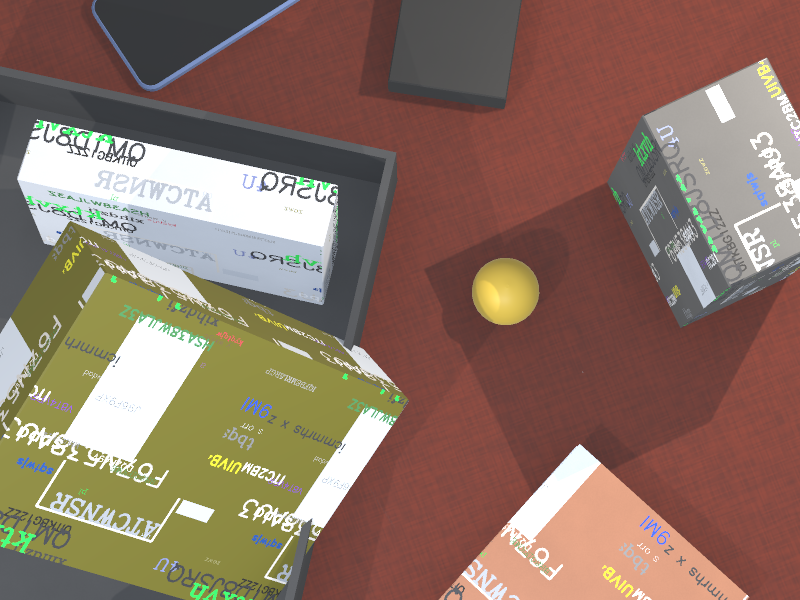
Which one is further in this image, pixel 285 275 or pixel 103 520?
pixel 285 275

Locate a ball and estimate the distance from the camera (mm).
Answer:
[505,291], 1009 mm

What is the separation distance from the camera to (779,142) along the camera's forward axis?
896mm

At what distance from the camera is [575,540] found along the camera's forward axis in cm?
100.8

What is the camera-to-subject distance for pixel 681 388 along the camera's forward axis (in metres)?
1.040

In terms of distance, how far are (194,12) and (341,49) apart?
0.305 feet

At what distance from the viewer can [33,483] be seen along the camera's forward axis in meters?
0.859

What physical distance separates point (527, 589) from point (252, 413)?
212 mm

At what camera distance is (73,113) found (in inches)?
41.47

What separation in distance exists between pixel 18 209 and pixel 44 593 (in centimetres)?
23.1

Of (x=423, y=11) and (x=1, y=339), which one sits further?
(x=423, y=11)

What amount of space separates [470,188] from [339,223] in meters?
0.083

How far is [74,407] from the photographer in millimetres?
849

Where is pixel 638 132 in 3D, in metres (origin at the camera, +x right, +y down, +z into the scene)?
(0.127, -0.089, 0.923)

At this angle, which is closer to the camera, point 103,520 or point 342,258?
point 103,520

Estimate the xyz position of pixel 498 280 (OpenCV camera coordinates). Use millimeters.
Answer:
(57, -11, 1011)

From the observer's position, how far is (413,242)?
41.49 inches

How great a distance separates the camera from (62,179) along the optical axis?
956 millimetres
